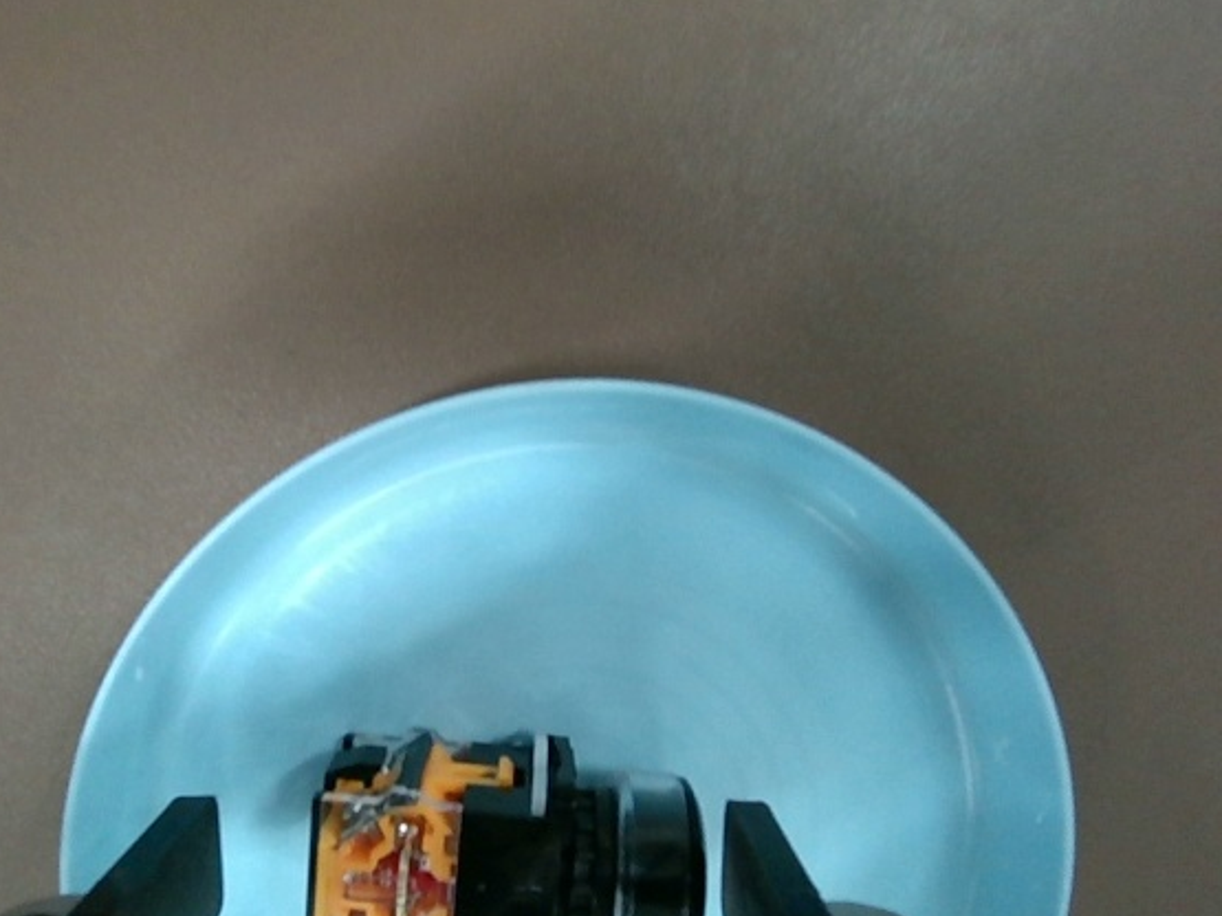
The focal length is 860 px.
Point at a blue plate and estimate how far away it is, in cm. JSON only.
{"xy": [646, 571], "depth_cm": 15.7}
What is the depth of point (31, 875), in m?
0.169
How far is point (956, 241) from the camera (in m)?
0.162
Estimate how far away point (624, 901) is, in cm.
13.9
